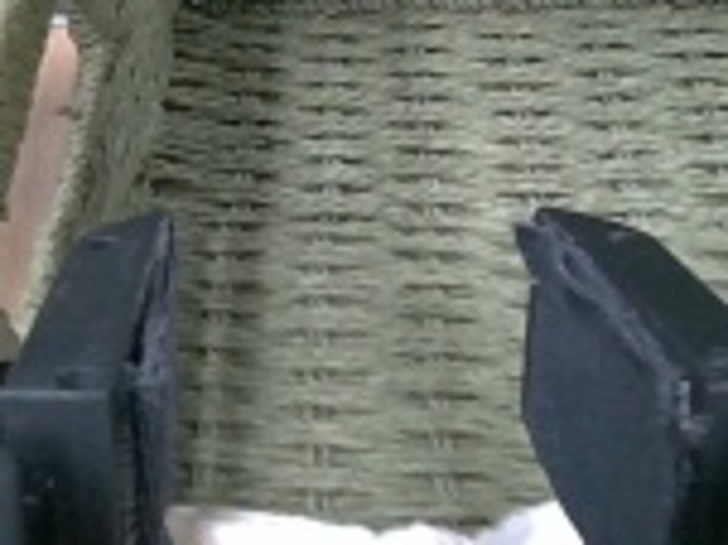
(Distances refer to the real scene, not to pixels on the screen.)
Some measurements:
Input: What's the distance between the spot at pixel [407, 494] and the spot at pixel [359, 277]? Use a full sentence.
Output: The actual distance between the spot at pixel [407, 494] and the spot at pixel [359, 277] is close to 0.060 metres.
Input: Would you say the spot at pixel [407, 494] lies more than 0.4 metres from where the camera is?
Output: No.
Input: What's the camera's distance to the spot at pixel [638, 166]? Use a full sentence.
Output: The distance between the lens and the spot at pixel [638, 166] is 0.299 metres.
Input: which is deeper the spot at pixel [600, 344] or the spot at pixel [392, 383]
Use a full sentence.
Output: Given the spot at pixel [600, 344] and the spot at pixel [392, 383], the farther one from the lens is the spot at pixel [392, 383].
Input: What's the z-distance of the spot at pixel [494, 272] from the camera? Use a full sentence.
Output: From the lens, the spot at pixel [494, 272] is about 0.282 metres away.
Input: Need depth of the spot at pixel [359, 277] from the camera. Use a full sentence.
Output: The spot at pixel [359, 277] has a depth from the camera of 0.281 metres.
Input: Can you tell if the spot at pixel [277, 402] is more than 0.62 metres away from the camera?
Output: No.
